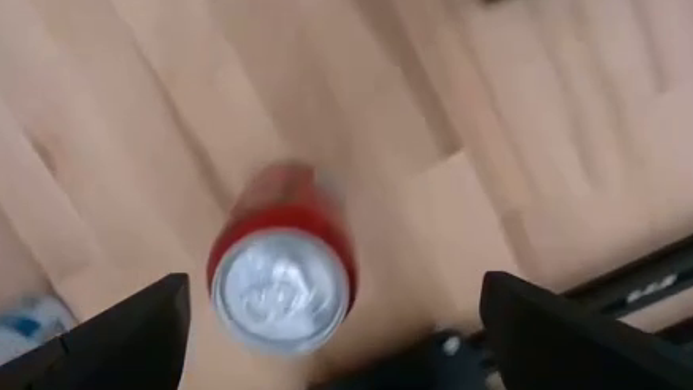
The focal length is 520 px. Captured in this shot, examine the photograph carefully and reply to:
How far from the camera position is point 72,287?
326mm

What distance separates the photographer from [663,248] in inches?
13.44

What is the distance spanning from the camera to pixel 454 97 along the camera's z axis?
0.310 m

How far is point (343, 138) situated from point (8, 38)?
0.208 metres

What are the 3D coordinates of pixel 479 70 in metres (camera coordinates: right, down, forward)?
(0.076, -0.072, 0.307)

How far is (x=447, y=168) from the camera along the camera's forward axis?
321 mm

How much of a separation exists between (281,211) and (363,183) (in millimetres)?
119

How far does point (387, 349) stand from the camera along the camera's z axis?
35.0 centimetres

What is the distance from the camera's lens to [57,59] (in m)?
0.290

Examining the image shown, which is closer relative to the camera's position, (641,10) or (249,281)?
(249,281)

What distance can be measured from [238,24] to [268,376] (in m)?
0.232

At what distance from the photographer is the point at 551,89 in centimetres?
31.3

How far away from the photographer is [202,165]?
0.311m

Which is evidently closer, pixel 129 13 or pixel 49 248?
pixel 129 13

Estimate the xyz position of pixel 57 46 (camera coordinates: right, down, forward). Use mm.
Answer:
(-171, -88, 288)

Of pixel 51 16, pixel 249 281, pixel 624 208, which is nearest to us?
pixel 249 281

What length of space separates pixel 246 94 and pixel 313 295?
0.150 m

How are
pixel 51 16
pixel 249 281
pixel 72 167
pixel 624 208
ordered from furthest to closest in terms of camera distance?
pixel 624 208 → pixel 72 167 → pixel 51 16 → pixel 249 281

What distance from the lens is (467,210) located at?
32.8 centimetres

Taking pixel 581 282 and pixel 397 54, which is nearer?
pixel 397 54

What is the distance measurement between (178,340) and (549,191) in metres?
0.284

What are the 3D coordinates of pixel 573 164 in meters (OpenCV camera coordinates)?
(0.136, -0.019, 0.325)

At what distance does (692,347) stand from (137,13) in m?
0.394
